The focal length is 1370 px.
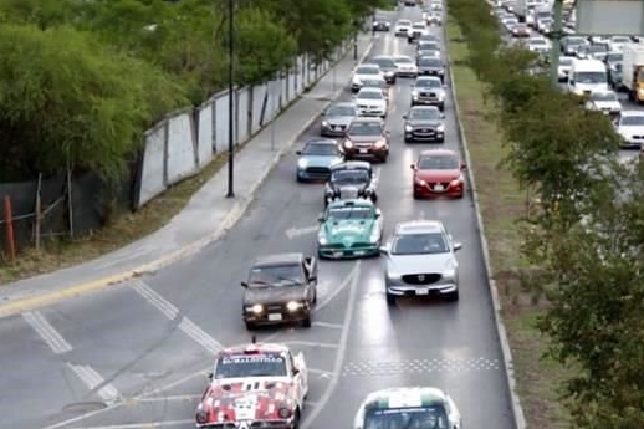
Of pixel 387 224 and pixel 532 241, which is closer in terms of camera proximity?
pixel 532 241

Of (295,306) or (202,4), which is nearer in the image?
(295,306)

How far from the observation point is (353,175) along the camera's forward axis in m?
39.7

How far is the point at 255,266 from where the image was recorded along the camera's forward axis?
27923 mm

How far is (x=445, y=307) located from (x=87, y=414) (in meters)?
8.91

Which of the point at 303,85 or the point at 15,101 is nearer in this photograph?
the point at 15,101

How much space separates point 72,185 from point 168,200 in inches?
262

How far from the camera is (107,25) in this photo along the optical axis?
55326 mm

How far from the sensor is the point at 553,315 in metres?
15.6

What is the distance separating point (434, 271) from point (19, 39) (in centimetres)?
1204

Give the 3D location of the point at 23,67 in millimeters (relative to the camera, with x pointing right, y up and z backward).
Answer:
(-7019, 3448, -32438)

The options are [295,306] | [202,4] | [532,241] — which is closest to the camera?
[532,241]

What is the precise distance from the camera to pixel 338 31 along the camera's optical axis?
228ft

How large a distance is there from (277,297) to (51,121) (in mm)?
9200

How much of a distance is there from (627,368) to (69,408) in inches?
458

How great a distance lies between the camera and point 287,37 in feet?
191

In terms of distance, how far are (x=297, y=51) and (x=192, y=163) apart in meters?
20.5

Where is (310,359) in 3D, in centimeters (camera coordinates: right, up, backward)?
(-21, -263, -2468)

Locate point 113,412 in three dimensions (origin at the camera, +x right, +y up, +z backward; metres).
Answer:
(-3.33, -3.17, -22.01)

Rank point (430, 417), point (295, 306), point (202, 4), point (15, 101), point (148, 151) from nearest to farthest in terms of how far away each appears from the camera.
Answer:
point (430, 417) < point (295, 306) < point (15, 101) < point (148, 151) < point (202, 4)

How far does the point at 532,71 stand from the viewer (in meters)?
49.9

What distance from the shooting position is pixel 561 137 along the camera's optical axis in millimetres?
28567

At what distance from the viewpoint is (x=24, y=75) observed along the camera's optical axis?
3228cm
